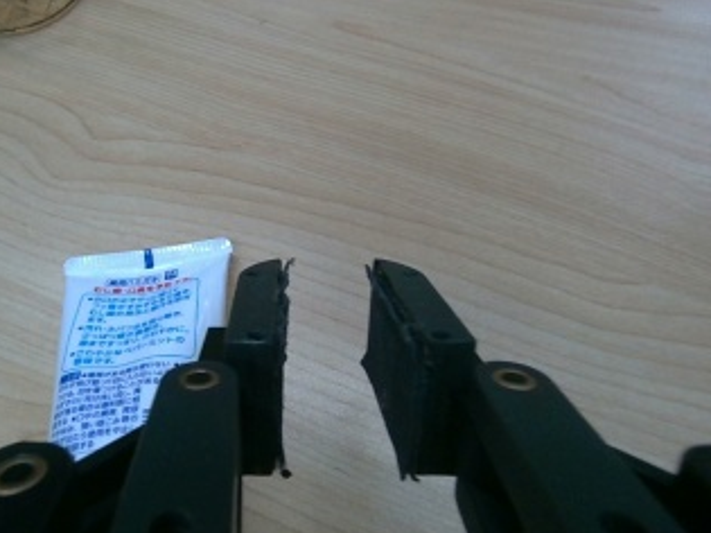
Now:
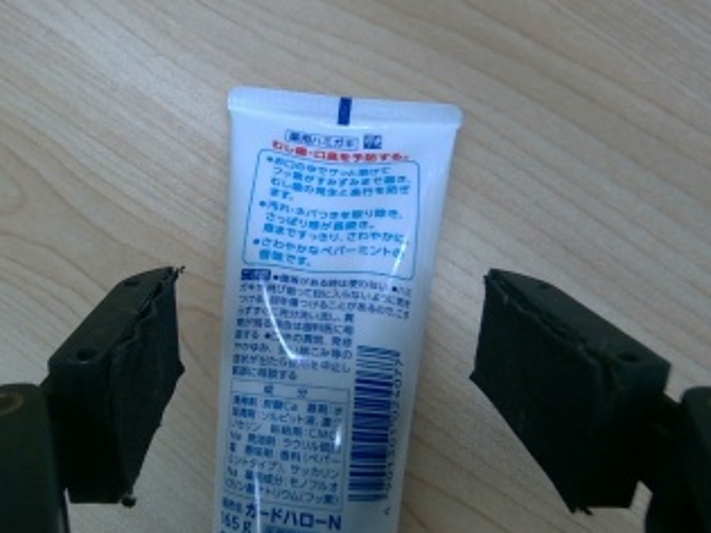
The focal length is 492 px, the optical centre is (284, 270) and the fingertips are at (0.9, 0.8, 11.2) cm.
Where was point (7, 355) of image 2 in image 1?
out of view
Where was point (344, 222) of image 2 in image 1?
[142, 329]
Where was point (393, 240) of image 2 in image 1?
[175, 330]
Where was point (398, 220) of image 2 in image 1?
[180, 317]
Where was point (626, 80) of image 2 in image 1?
[350, 201]
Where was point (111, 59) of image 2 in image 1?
out of view
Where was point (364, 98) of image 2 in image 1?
[161, 247]
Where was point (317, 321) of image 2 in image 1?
[113, 399]
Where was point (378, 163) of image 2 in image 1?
[172, 286]
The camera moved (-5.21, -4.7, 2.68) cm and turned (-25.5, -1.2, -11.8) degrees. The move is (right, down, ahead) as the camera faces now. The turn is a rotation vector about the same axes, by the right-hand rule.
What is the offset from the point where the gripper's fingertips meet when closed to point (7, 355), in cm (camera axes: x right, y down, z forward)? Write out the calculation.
In image 1: out of view, so can't triangulate
Depth by eye ≈ 13.7 cm
Right of the camera = (x - centre x) · depth / focal length = (7 - 284) · 13.7 / 492 = -7.7 cm
Down from the camera = (y - centre y) · depth / focal length = (355 - 270) · 13.7 / 492 = 2.4 cm
From the fingertips = (right, down, depth) - fingertips = (-7.7, 2.4, 13.7) - (0.9, 0.8, 11.2) = (-8.6, 1.6, 2.5) cm
Between the fingers? no
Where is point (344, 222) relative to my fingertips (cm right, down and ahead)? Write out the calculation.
In image 1: (142, 329)
Lens distortion: small
Without the rotation = (142, 329) rotated by (25.5, 1.2, 11.8) degrees = (159, 74)
Shift in x = 159 - 344 = -185 px
Pixels from centre = 159 - 284 = -125 px
Depth = (focal length · move right - pixels from centre · move ahead) / shift = (492 · (-5.21) - (-125) · 2.68) / (-185) = (-2563.32 - (-335)) / (-185) = -2228.32 / (-185) = 12.0 cm
Right of the camera = (x - centre x) · depth / focal length = (344 - 284) · 12.0 / 492 = 1.5 cm
Down from the camera = (y - centre y) · depth / focal length = (222 - 270) · 12.0 / 492 = -1.2 cm
From the fingertips = (right, down, depth) - fingertips = (1.5, -1.2, 12.0) - (0.9, 0.8, 11.2) = (0.6, -2.0, 0.8) cm
Between the fingers? maybe
